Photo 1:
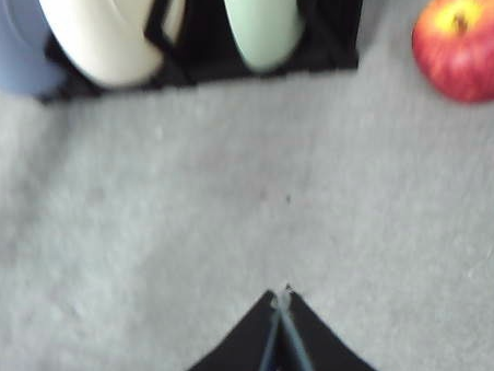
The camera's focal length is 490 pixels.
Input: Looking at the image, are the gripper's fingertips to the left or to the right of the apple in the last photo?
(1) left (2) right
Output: 1
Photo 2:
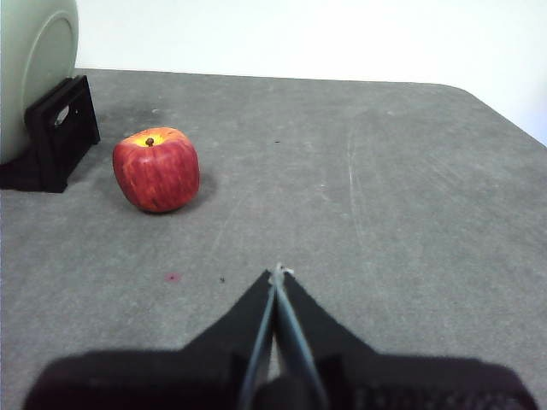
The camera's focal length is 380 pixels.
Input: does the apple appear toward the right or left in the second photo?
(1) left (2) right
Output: 1
